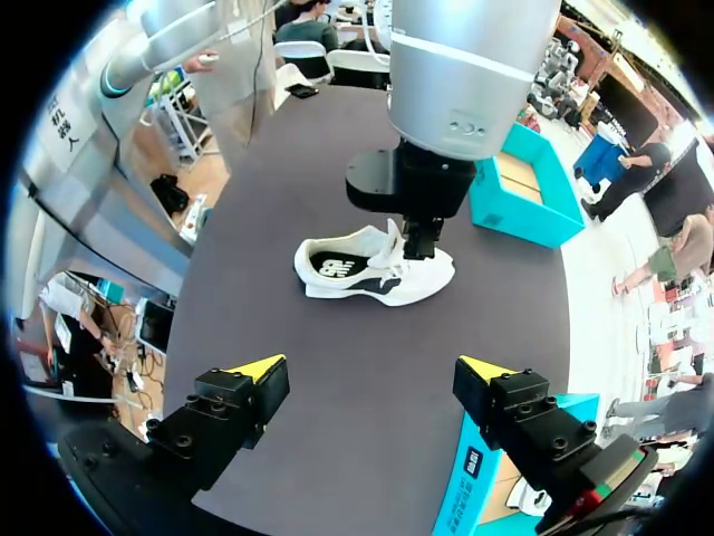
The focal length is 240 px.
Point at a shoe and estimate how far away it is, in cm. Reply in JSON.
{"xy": [374, 269], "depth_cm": 36.2}
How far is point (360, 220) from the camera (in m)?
0.500
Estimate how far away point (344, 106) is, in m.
0.656
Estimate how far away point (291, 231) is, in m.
0.476
